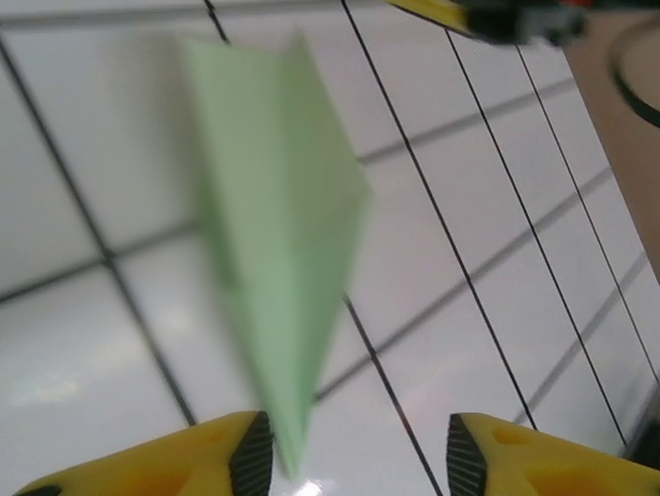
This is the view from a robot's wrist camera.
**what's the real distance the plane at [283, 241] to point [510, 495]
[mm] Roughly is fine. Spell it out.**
one hundred ninety-nine millimetres

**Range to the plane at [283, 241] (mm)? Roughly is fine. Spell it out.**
two hundred fifty-one millimetres

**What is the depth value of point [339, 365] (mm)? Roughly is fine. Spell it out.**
two hundred fifty-two millimetres

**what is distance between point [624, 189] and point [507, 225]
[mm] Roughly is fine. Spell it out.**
two hundred forty-three millimetres

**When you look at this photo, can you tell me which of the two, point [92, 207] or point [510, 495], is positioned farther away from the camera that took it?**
point [92, 207]

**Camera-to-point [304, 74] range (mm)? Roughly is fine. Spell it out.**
two hundred eighty-four millimetres

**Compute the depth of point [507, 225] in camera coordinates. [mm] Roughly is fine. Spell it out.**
three hundred sixty-nine millimetres

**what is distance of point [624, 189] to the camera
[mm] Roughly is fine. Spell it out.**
five hundred twenty millimetres

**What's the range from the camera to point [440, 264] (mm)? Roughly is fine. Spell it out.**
three hundred fifteen millimetres

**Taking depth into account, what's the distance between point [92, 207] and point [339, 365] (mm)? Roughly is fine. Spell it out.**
one hundred thirty-six millimetres

